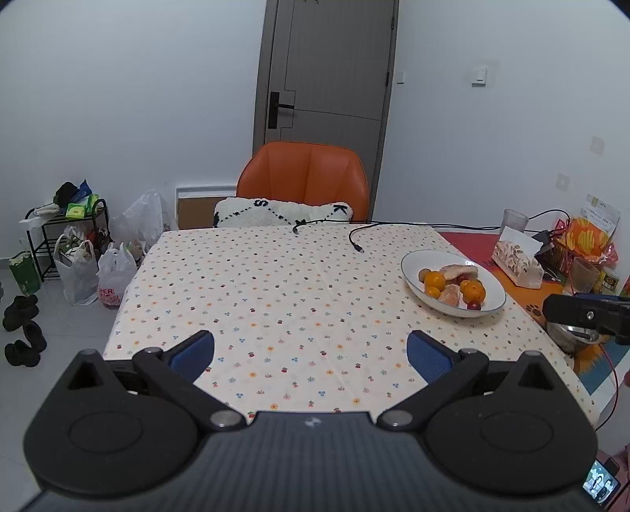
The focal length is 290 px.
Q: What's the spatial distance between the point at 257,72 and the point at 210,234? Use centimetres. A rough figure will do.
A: ~139 cm.
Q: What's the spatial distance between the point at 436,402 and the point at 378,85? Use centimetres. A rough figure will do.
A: ~209 cm.
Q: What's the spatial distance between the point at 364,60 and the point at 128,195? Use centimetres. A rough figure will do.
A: ~179 cm.
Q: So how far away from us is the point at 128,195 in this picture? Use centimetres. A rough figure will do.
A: ~161 cm.
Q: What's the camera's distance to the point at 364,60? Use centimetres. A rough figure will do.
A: ~159 cm.
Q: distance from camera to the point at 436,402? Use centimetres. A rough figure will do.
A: ~6 cm.
